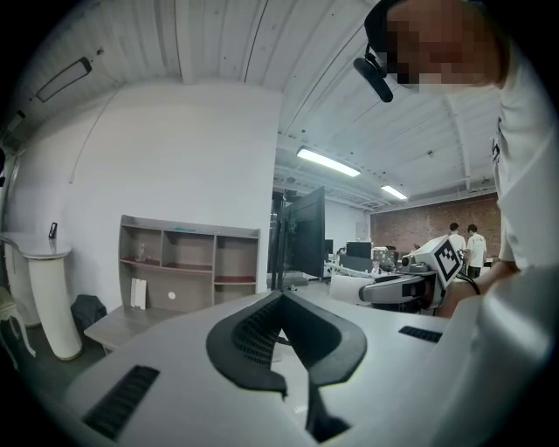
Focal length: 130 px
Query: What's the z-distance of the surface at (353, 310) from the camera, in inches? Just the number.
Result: 2.7
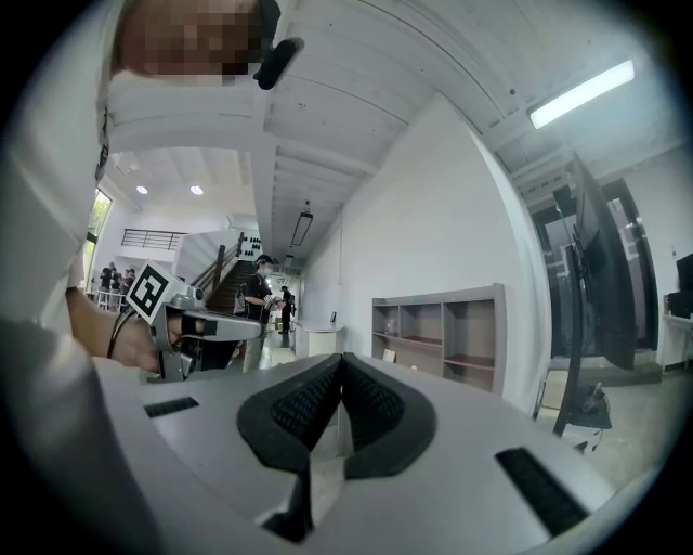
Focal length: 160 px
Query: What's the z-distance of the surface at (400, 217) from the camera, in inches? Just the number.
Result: 50.2
